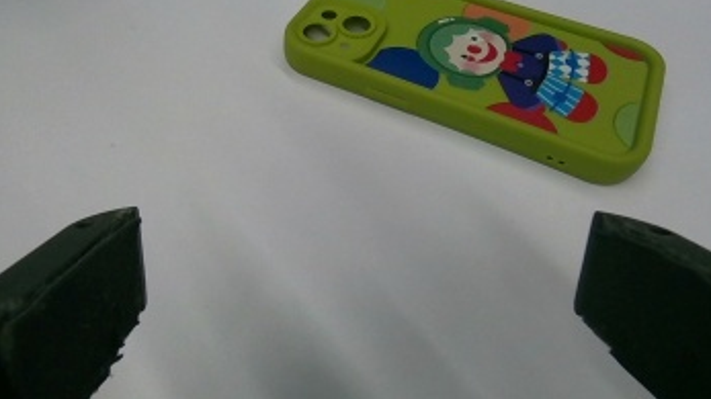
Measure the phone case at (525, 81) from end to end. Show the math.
Real size: about 14.9 cm
Edges: (304, 7), (654, 124)
Apparent size = sqrt((654 - 304)^2 + (124 - 7)^2) = 369 px
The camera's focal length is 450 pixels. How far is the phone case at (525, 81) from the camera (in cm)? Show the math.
Depth = focal length * real size / apparent size = 450 * 14.9 / 369 = 18.2 cm
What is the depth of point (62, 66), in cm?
20.5
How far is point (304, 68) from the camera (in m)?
0.20
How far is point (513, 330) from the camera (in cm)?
13.8
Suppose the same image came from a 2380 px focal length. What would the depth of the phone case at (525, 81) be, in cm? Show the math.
Depth = focal length * real size / apparent size = 2380 * 14.9 / 369 = 96.1 cm
